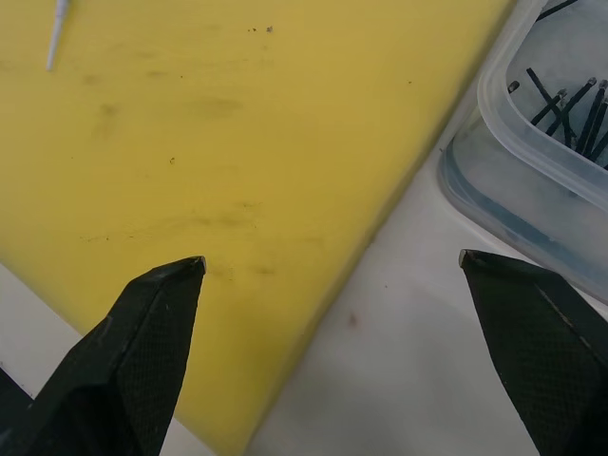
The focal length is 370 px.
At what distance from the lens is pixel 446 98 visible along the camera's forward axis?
18.4 centimetres

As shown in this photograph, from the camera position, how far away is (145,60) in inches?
6.76

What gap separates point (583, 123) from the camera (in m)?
0.179

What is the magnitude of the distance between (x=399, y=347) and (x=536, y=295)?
0.080 meters

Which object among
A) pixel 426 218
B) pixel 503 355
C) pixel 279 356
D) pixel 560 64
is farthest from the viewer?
pixel 560 64

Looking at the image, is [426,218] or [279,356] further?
[426,218]

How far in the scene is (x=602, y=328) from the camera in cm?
6.3

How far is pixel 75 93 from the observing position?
162 mm

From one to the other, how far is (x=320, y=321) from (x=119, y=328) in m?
0.086

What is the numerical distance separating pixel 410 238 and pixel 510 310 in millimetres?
82

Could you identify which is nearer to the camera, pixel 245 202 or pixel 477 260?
pixel 477 260

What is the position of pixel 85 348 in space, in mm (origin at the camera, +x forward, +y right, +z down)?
(61, -37, 20)

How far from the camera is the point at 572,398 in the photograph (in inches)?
2.46

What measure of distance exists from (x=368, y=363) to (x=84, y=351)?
106mm

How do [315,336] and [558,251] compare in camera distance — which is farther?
[558,251]

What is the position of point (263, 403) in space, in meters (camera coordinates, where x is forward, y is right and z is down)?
(0.126, -0.014, 0.061)

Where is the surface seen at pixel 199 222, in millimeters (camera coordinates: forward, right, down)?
(146, -41, -1)

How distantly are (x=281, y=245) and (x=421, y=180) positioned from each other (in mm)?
72

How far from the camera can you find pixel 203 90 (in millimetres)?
169

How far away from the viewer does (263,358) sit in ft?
0.428

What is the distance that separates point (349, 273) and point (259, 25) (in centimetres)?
13.3

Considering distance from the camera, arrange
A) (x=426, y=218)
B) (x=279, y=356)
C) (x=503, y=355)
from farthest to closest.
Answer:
(x=426, y=218) > (x=279, y=356) > (x=503, y=355)

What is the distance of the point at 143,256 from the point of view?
0.456 feet
